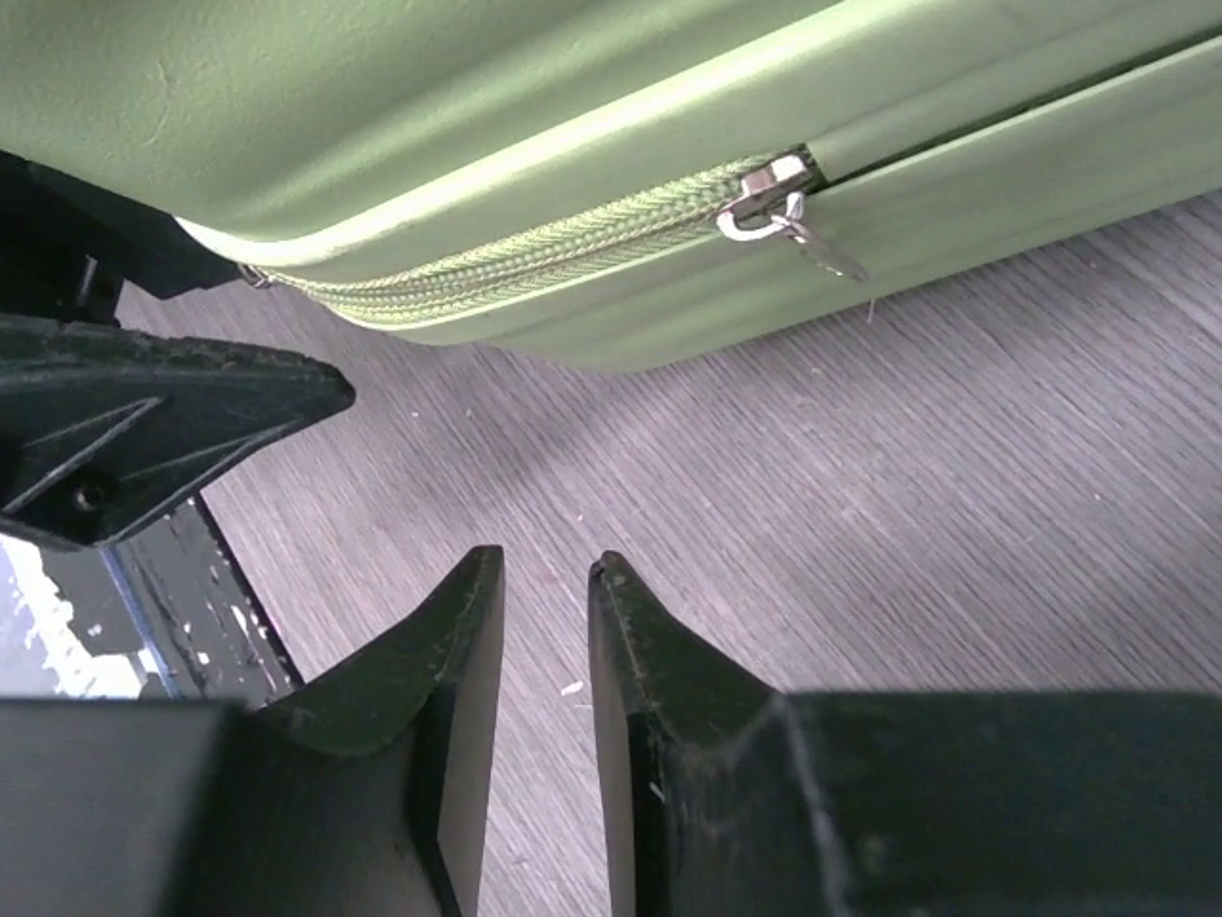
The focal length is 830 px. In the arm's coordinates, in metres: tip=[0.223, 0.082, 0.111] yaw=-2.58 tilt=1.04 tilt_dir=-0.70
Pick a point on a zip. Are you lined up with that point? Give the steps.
Zip: at (737, 201)
Spot straight below the gripper: (709, 558)
Error right in the picture ≈ 0.046 m
Error up in the picture ≈ 0.048 m
Picture right, in the arm's axes = (cos(yaw), sin(yaw)) = (cos(-2.58), sin(-2.58)) = (-0.846, -0.533)
Picture up, in the arm's axes = (-sin(yaw), cos(yaw)) = (0.533, -0.846)
Move = error right × picture right + error up × picture up = 0.046 × (-0.846, -0.533) + 0.048 × (0.533, -0.846) = (-0.013, -0.065) m
New position = tip + move = (0.223, 0.082) + (-0.013, -0.065) = (0.210, 0.017) m
Distance to move = √((-0.013)² + (-0.065)²) = 0.066 m
Lined up (within 0.02 m)? 0.066 ≥ 0.02, so no
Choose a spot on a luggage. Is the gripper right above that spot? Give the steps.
Luggage: at (587, 182)
Spot straight below the gripper: (709, 558)
Error right in the picture ≈ 0.029 m, ignoring height (the point only appears left of the landing spot because of the viewpoint)
Error up in the picture ≈ 0.050 m
Picture right, in the arm's axes = (cos(yaw), sin(yaw)) = (cos(-2.58), sin(-2.58)) = (-0.846, -0.533)
Picture up, in the arm's axes = (-sin(yaw), cos(yaw)) = (0.533, -0.846)
Move = error right × picture right + error up × picture up = 0.029 × (-0.846, -0.533) + 0.050 × (0.533, -0.846) = (0.002, -0.058) m
New position = tip + move = (0.223, 0.082) + (0.002, -0.058) = (0.225, 0.024) m
Distance to move = √(0.002² + (-0.058)²) = 0.058 m
Lined up (within 0.02 m)? 0.058 ≥ 0.02, so no
